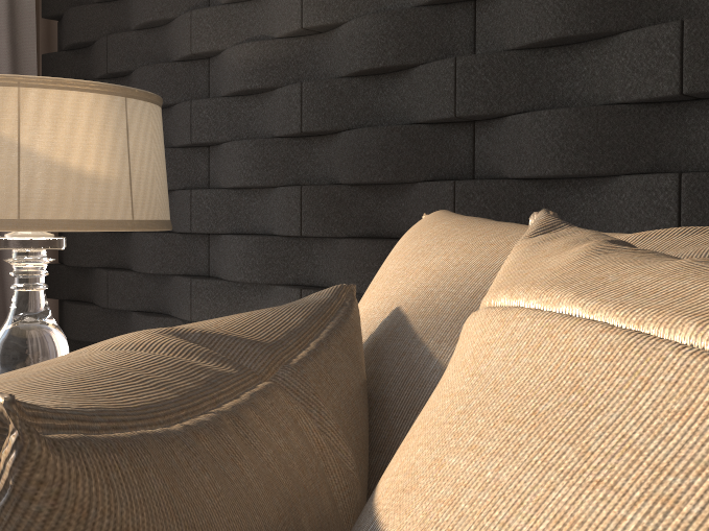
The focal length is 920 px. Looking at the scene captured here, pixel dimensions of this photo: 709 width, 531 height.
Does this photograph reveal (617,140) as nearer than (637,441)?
No

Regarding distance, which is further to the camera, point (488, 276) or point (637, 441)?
point (488, 276)

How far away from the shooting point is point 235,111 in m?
1.98

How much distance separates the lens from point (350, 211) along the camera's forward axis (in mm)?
1705

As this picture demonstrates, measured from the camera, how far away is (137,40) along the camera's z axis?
2285mm

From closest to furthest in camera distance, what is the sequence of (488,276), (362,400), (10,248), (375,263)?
1. (362,400)
2. (488,276)
3. (10,248)
4. (375,263)

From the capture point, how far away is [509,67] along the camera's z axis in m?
1.40

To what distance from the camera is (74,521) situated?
227mm

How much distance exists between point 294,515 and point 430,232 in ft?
1.52

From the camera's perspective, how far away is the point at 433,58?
154 centimetres

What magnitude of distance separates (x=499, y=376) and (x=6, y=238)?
1.32m

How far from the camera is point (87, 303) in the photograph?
255 centimetres

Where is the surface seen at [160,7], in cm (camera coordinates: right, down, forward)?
(-45, -60, 216)

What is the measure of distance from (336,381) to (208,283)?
1484mm

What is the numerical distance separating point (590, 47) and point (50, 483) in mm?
1226

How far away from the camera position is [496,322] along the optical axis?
1.29ft

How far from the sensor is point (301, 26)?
1761 mm

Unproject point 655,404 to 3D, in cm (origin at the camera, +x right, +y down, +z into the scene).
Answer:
(9, 4, 27)

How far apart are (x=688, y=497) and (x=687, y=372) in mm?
52

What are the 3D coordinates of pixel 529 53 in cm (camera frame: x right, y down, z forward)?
(27, -32, 138)

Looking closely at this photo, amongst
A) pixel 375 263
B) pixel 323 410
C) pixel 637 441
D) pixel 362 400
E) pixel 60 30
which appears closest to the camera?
pixel 637 441

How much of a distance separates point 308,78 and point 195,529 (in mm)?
1595

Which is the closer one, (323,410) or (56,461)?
(56,461)
